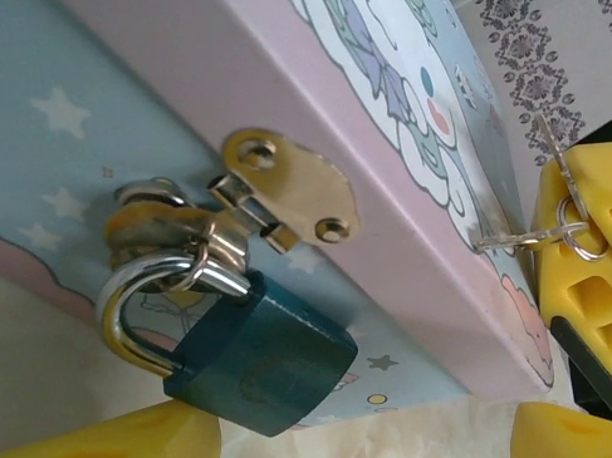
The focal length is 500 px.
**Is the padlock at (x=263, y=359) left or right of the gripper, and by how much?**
About 1.7 centimetres to the left, I think.

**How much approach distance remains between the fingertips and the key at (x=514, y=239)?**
2.6 centimetres in the pointing direction.

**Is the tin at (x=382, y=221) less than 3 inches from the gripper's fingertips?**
yes

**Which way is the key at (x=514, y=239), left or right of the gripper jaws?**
The answer is right.

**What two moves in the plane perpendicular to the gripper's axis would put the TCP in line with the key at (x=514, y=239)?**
Move 3.2 centimetres to the right and 2.7 centimetres up.

